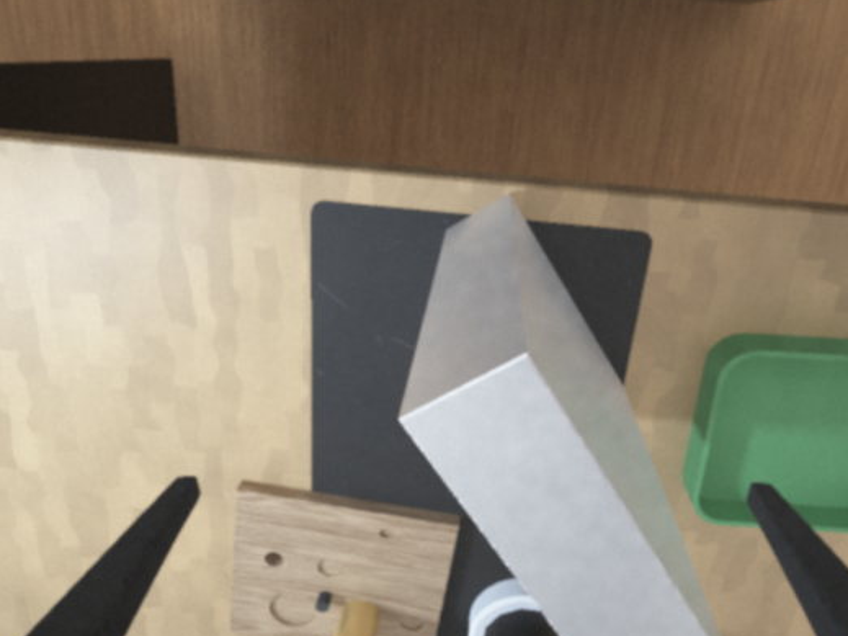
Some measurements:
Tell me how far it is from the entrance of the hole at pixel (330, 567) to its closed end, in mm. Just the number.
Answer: 3
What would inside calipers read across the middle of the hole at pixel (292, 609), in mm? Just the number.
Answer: 38
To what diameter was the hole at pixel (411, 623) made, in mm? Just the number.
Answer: 17
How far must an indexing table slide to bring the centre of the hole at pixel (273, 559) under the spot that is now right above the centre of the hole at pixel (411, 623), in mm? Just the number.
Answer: 122
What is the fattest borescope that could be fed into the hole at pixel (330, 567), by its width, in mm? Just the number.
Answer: 19
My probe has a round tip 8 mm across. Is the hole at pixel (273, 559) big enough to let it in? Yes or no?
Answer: yes
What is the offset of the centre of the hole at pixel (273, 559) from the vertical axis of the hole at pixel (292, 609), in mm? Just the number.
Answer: 52
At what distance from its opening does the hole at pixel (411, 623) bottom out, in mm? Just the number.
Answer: 3
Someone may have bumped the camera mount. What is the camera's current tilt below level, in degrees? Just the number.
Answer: 65
